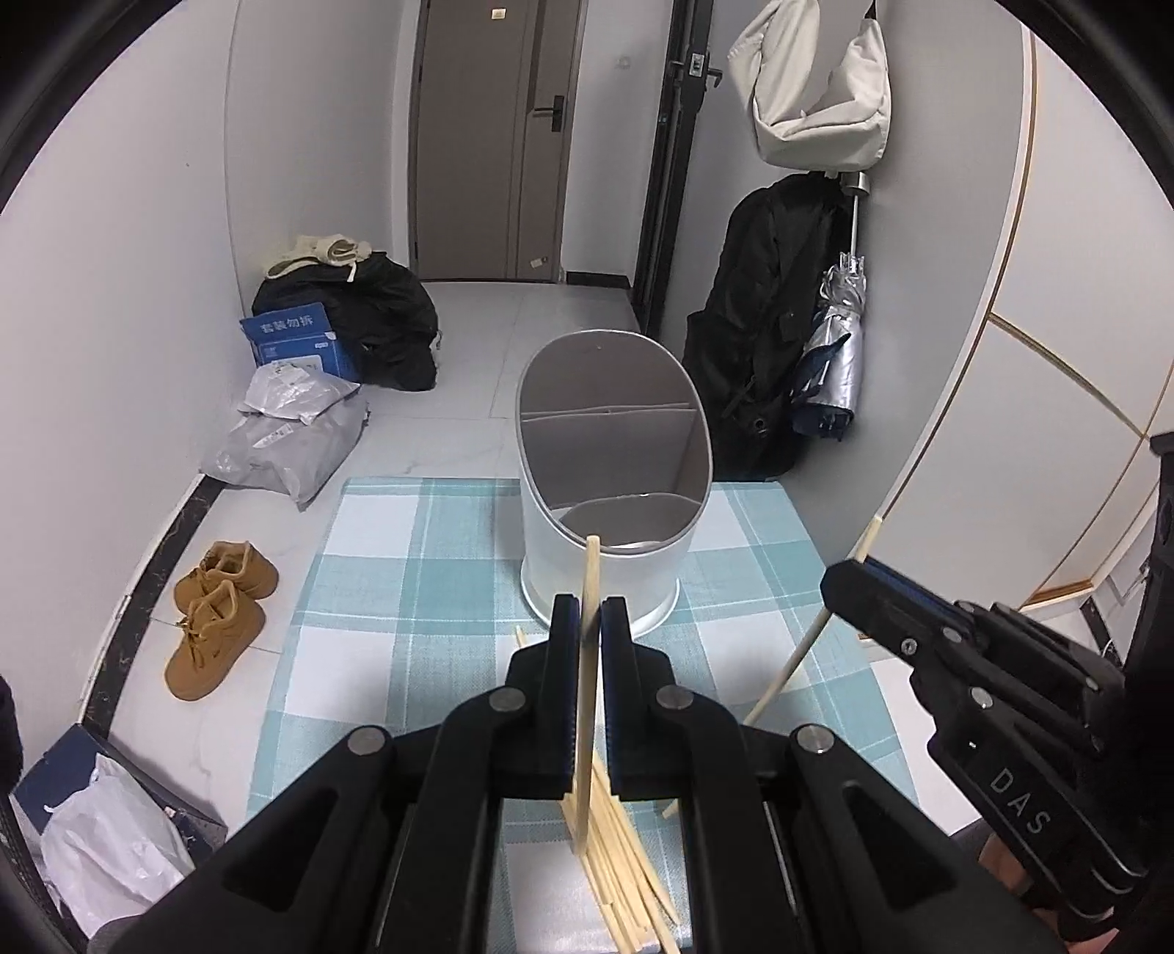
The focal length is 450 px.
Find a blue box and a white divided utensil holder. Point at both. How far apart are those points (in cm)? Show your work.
Blue box: at (299, 336), depth ≈ 101.5 cm
White divided utensil holder: at (613, 439), depth ≈ 26.5 cm
Gap in the image plane ≈ 91.6 cm
Depth gap = 101.5 - 26.5 = 75.0 cm
Total distance = √(gap in the image plane² + depth gap²) = √(91.6² + 75.0²) = 118.4 cm
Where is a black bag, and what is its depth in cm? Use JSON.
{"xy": [381, 312], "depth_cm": 111.3}
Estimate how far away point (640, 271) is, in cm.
213.7
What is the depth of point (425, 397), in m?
1.315
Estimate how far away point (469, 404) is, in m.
1.307
